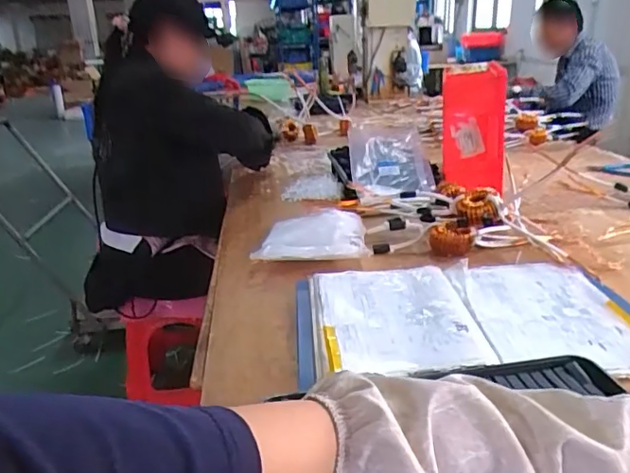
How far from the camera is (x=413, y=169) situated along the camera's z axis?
131.0cm

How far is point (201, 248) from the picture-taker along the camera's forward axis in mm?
1478

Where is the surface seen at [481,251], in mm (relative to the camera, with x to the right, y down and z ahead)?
(317, 28, 1018)

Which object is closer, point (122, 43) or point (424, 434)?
point (424, 434)

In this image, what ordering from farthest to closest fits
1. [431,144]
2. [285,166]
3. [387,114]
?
[387,114] → [431,144] → [285,166]

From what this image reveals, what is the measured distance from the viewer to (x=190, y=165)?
1381 mm

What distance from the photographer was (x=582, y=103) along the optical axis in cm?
228.3

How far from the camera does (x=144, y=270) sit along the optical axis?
1.545 metres

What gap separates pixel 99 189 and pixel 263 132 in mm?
459

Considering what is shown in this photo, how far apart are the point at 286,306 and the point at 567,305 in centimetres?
42.1

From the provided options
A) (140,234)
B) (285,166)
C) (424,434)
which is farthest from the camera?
(285,166)

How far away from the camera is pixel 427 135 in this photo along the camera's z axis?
2.102 m

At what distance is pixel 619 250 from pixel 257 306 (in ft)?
2.196

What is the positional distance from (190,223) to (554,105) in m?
1.589

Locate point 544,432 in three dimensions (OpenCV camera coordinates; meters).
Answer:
(0.153, 0.131, 0.358)

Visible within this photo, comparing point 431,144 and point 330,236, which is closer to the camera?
point 330,236

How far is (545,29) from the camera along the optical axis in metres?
2.346

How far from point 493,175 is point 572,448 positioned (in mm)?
1043

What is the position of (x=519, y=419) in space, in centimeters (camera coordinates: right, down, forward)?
(14.2, 12.7, 37.2)

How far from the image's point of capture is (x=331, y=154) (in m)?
1.644

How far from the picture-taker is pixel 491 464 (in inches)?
13.96

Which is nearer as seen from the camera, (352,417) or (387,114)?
(352,417)

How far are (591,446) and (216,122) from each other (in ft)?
4.287
